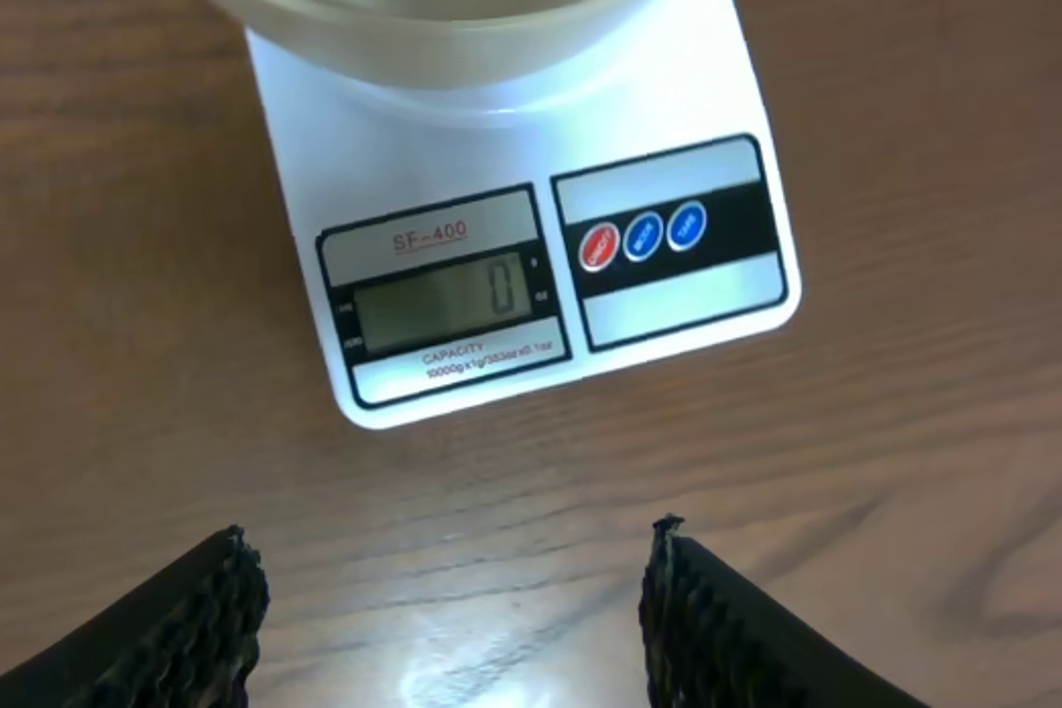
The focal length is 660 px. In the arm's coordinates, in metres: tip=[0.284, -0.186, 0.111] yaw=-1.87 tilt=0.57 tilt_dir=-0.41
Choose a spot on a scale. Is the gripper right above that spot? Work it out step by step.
Scale: at (540, 220)
Where the gripper would land: (427, 486)
Error right in the image ≈ 0.033 m
Error up in the image ≈ 0.081 m
Image right, in the arm's axes = (cos(yaw), sin(yaw)) = (cos(-1.87), sin(-1.87)) = (-0.295, -0.956)
Image up, in the arm's axes = (-sin(yaw), cos(yaw)) = (0.956, -0.295)
Move = error right · image right + error up · image up = 0.033 · (-0.295, -0.956) + 0.081 · (0.956, -0.295) = (0.068, -0.055) m
Goal = tip + move = (0.284, -0.186) + (0.068, -0.055) = (0.352, -0.241) m
Length of the move = √(0.068² + (-0.055)²) = 0.087 m
Lined up (within 0.02 m)? 0.087 ≥ 0.02, so no
